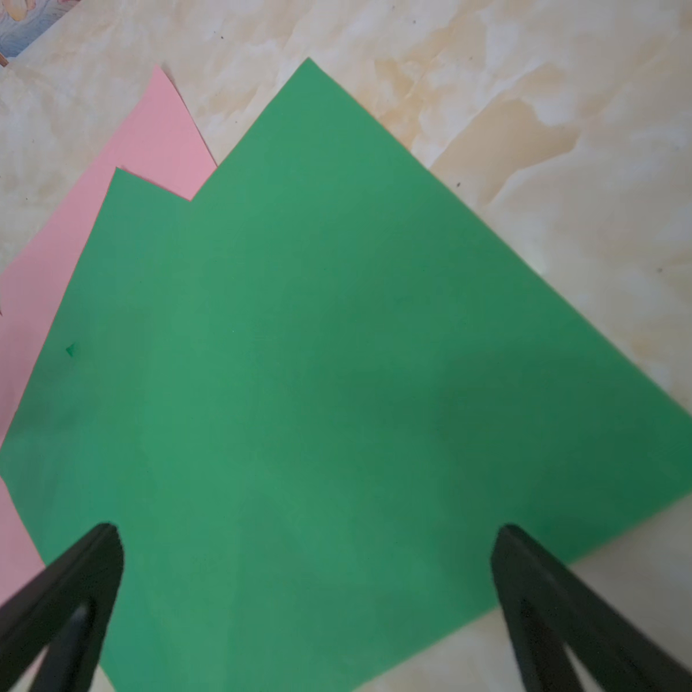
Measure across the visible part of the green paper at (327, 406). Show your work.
Physical span ≈ 18.7 cm
Edges: (201, 190), (457, 628)
Span in the image = √((457 − 201)² + (628 − 190)²) = 507 px
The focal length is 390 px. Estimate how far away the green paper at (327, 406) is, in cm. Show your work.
Distance = focal length × physical span / span in the image = 390 × 18.7 / 507 = 14.4 cm
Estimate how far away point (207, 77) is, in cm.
20.3
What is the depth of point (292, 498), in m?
0.14
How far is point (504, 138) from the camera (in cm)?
12.3
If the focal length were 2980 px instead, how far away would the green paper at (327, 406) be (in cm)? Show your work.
Distance = focal length × physical span / span in the image = 2980 × 18.7 / 507 = 109.9 cm
